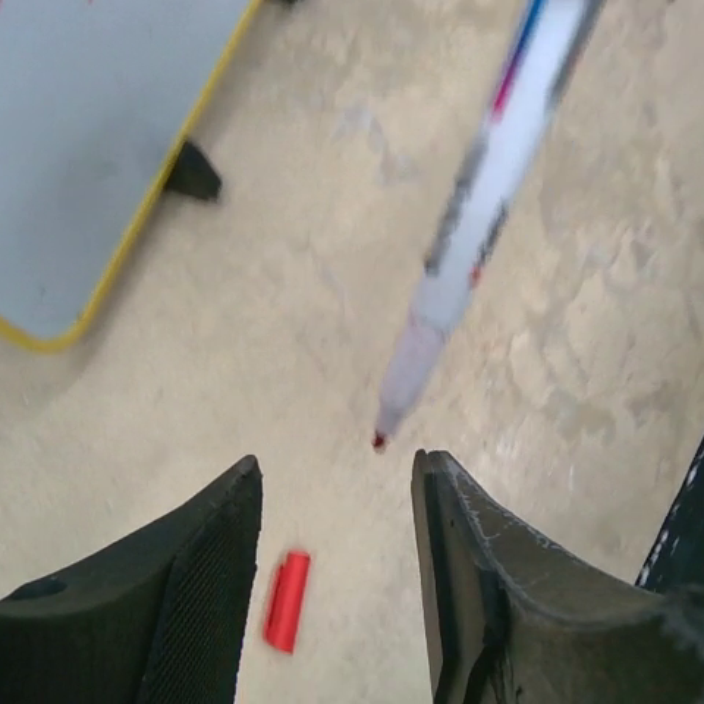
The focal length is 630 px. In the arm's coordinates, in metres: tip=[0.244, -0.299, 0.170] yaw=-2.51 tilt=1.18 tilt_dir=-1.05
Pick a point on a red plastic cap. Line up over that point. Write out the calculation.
Red plastic cap: pixel (292, 571)
Going straight down, the gripper lands at: (268, 511)
Error right in the picture ≈ 0.012 m
Error up in the picture ≈ -0.026 m
Picture right, in the arm's axes = (cos(yaw), sin(yaw)) = (cos(-2.51), sin(-2.51)) = (-0.807, -0.590)
Picture up, in the arm's axes = (-sin(yaw), cos(yaw)) = (0.590, -0.807)
Move = error right × picture right + error up × picture up = 0.012 × (-0.807, -0.590) + (-0.026) × (0.590, -0.807) = (-0.025, 0.014) m
Goal = tip + move = (0.244, -0.299) + (-0.025, 0.014) = (0.219, -0.285) m
Length of the move = √((-0.025)² + 0.014²) = 0.029 m
Already lined up (within 0.02 m)? 0.029 ≥ 0.02, so no
